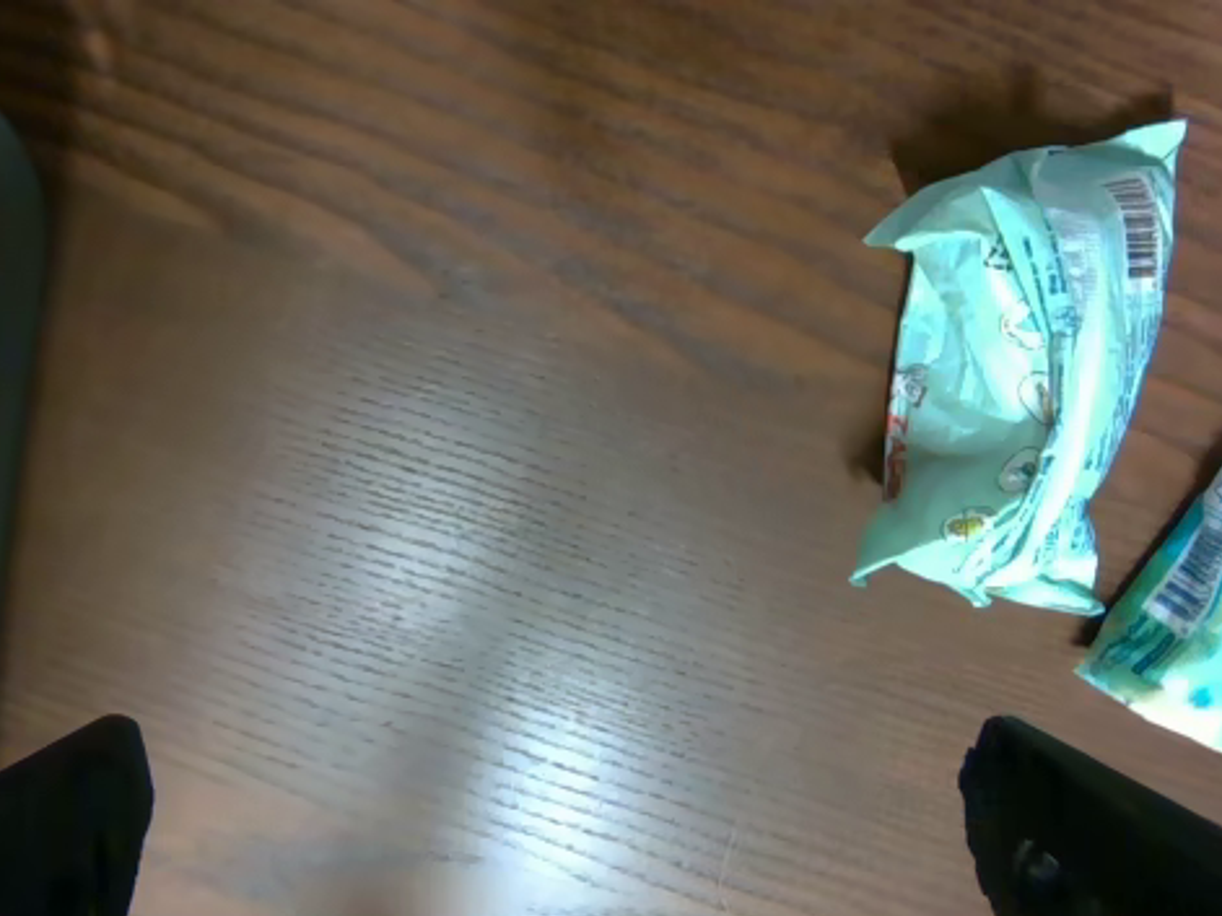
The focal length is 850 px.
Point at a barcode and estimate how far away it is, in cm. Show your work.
Position in the image: (1129, 190)
Opposite edges: (1124, 176), (1152, 276)
Apparent size = √((1152 - 1124)² + (276 - 176)²) = 104 px
Physical size ≈ 2.4 cm
Distance = focal length × physical size / apparent size = 850 × 2.4 / 104 = 19.6 cm
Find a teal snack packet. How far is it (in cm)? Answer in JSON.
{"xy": [1039, 237], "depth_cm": 18.2}
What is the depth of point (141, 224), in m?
0.234
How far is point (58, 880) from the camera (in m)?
0.084
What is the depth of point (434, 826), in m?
0.287
